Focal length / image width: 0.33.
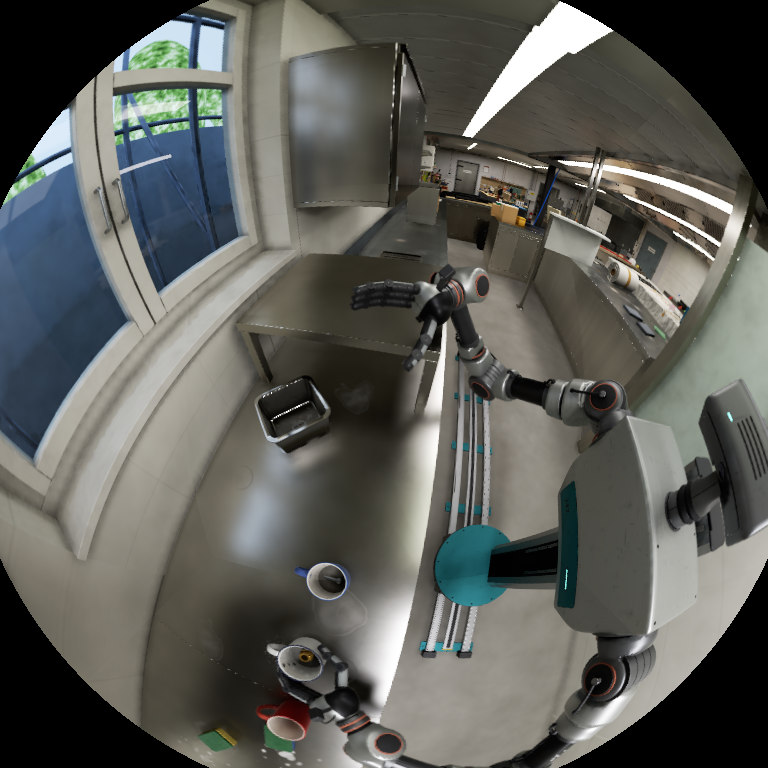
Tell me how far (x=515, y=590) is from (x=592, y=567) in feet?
4.145

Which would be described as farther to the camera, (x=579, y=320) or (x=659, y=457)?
(x=579, y=320)

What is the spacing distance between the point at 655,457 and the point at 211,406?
3.237 feet

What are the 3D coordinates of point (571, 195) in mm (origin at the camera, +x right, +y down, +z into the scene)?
(8892, -8940, 7307)

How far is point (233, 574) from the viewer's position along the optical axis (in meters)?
0.409

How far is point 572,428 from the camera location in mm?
1751

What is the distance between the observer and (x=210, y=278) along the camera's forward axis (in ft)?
2.001

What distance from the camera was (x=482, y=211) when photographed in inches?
157.88

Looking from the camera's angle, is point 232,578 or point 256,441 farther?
point 256,441

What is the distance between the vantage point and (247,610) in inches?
14.02

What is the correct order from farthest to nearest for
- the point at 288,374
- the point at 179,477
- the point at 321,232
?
1. the point at 321,232
2. the point at 288,374
3. the point at 179,477

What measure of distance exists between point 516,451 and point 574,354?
1416 millimetres

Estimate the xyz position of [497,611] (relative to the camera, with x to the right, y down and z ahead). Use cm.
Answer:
(64.6, 129.5, 93.0)

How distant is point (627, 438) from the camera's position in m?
0.270

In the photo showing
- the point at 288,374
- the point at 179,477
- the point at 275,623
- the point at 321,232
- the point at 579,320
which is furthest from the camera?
the point at 579,320

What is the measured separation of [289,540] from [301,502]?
0.336 feet

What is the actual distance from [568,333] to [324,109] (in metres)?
2.935

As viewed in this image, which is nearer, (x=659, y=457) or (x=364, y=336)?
(x=659, y=457)

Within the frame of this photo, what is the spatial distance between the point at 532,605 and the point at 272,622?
1.498 meters

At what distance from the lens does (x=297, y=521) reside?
0.523m

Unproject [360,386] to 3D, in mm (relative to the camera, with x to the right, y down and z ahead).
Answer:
(-74, 8, 801)

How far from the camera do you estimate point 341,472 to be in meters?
0.615

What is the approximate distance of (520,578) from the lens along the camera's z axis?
25.86 inches
